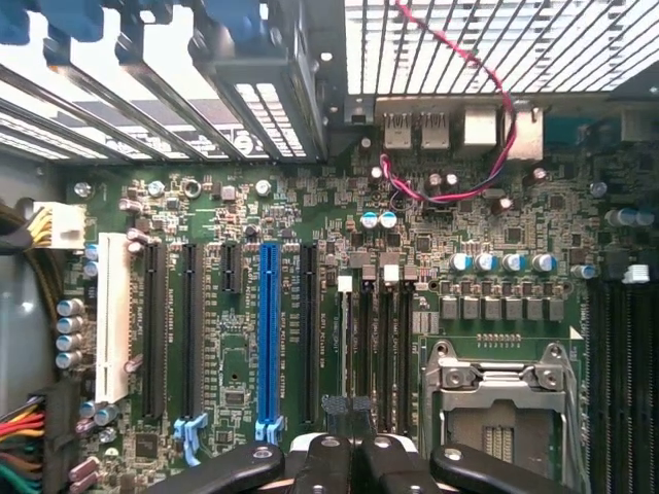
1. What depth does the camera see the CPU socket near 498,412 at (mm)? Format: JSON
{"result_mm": 200}
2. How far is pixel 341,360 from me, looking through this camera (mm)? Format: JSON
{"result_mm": 204}
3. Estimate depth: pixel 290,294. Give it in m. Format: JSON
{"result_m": 0.213}
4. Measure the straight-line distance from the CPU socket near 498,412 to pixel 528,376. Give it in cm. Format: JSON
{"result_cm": 2.3}
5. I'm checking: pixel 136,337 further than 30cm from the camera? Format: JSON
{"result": false}
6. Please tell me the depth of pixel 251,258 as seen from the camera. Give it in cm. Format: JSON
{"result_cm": 21.4}
